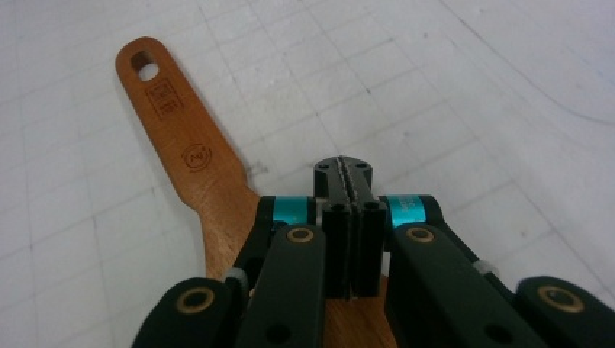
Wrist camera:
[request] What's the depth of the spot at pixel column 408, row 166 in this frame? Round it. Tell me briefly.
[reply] I'd say 11 cm.
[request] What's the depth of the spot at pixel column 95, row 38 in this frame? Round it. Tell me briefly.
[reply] I'd say 16 cm.
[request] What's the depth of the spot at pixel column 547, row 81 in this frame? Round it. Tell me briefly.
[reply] I'd say 12 cm.
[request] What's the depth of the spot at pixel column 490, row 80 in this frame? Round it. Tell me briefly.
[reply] I'd say 13 cm.
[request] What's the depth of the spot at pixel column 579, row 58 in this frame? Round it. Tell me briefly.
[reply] I'd say 13 cm.
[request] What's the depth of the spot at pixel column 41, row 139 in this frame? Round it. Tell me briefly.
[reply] I'd say 14 cm.
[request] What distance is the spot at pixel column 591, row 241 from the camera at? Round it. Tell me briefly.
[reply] About 10 cm from the camera.
